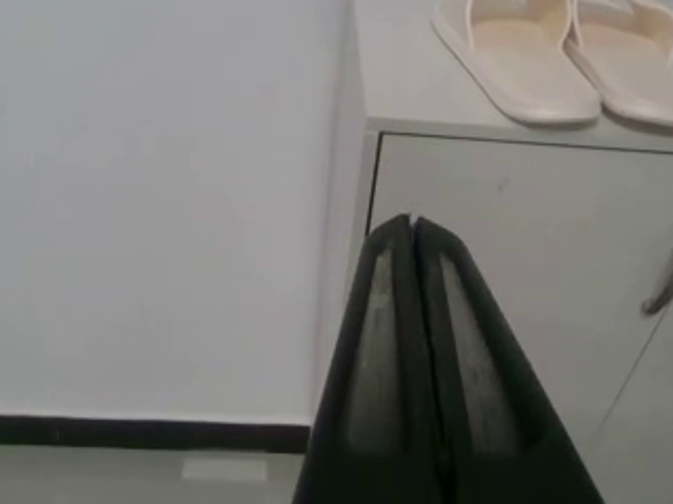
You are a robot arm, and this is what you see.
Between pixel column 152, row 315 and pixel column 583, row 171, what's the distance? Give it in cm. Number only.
67.4
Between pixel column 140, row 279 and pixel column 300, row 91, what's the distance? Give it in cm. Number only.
35.2
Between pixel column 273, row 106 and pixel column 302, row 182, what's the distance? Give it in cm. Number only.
10.7
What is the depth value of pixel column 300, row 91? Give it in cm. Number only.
77.9
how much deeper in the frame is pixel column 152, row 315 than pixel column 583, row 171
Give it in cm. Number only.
49.0
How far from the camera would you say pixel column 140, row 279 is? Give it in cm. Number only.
94.0
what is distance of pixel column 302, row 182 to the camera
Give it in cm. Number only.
85.4
